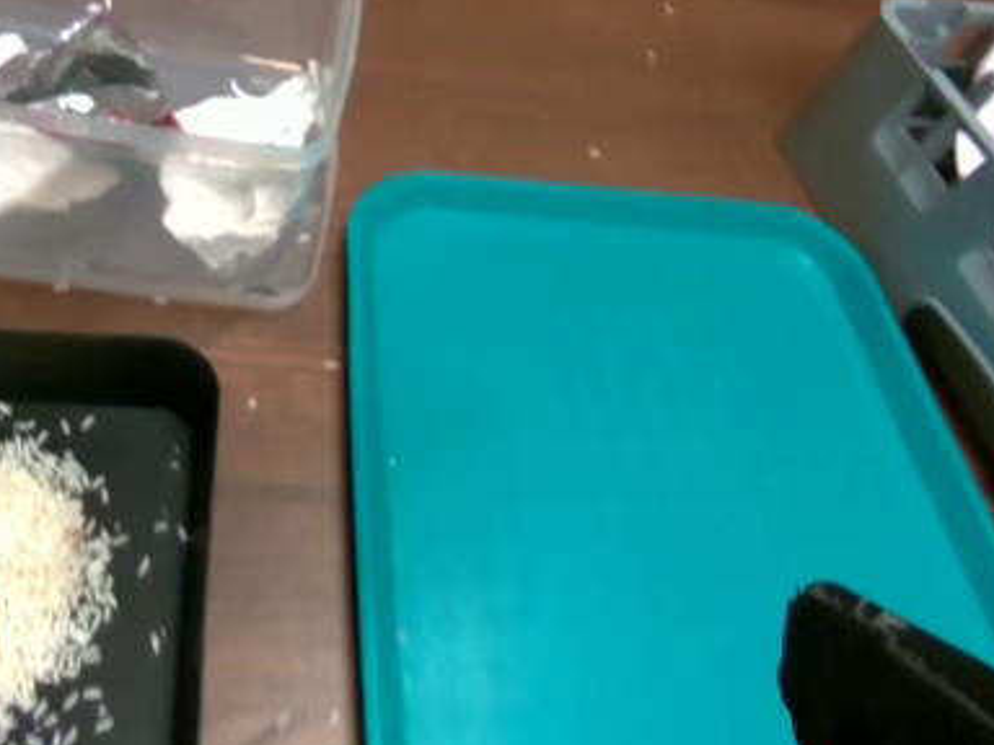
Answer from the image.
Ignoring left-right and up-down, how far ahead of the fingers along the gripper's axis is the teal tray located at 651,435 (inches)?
Still 10.4 inches.

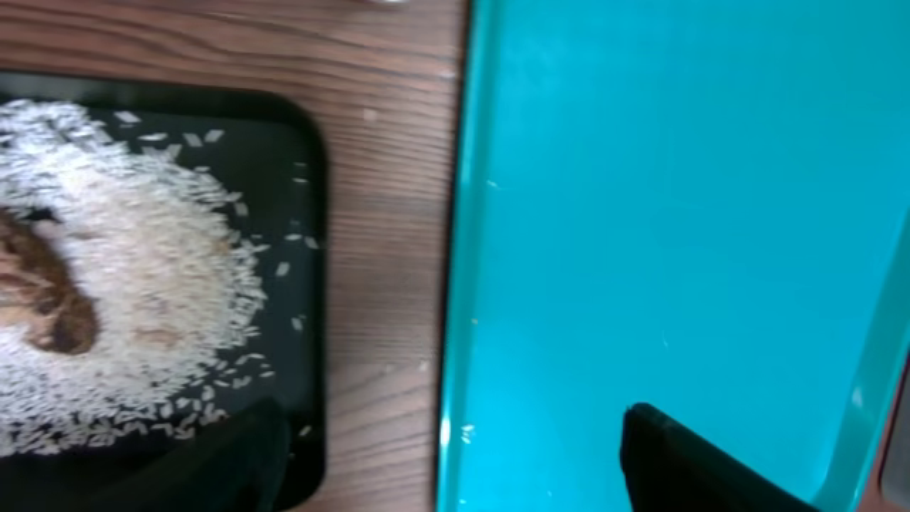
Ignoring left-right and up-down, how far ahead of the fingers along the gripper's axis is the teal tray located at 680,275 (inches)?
Still 6.5 inches.

